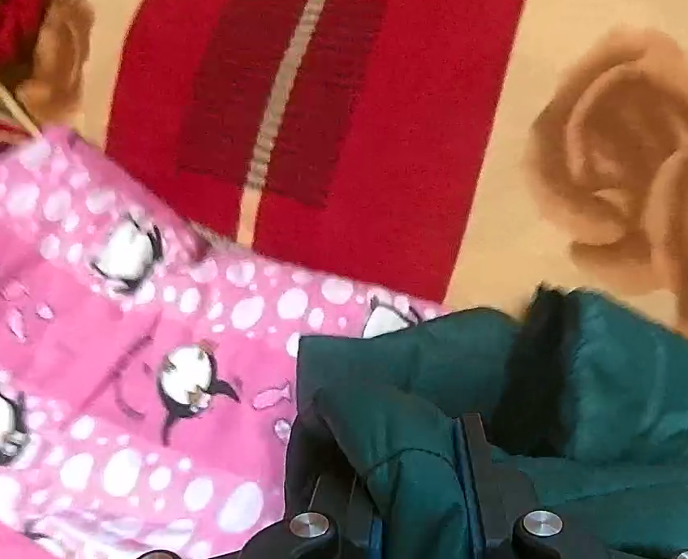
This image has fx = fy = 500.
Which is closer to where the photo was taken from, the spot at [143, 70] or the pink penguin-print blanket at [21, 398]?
Pretty sure it's the pink penguin-print blanket at [21, 398].
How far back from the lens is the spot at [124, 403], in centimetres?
23.4 cm from the camera.
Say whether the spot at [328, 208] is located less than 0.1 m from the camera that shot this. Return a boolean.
False
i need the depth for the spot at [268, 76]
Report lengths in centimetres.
About 30.5 cm.
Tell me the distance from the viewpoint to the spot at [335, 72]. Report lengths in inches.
The camera is 11.6 in from the spot at [335, 72].
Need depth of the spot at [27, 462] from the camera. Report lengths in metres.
Roughly 0.201 m from the viewpoint.
